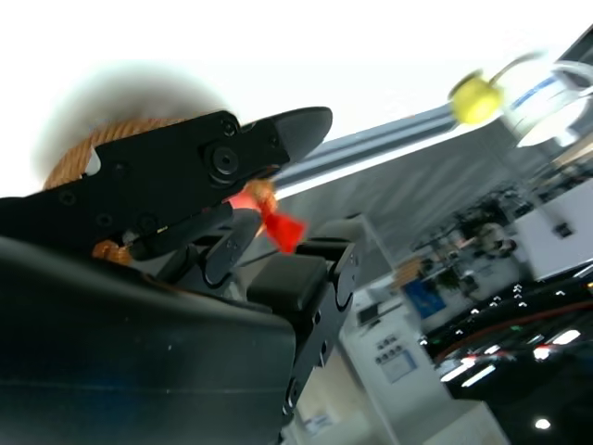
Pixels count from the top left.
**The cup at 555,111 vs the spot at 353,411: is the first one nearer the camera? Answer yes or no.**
yes

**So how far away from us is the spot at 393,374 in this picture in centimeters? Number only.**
354.9

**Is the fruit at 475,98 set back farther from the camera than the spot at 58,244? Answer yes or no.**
yes

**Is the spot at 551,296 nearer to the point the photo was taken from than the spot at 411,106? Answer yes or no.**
no

